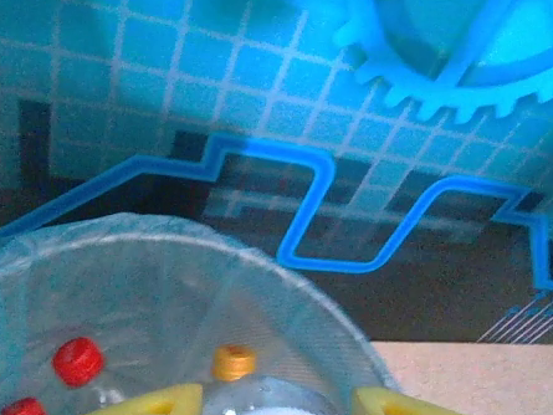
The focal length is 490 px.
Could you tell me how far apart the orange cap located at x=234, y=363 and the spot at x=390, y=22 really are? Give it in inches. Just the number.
10.2
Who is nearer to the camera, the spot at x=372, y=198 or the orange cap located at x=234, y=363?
orange cap located at x=234, y=363
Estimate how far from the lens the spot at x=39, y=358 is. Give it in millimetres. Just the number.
303
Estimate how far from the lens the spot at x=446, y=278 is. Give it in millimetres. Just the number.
591
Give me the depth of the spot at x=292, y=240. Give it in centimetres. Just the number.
48.7
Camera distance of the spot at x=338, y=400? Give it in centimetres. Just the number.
29.9
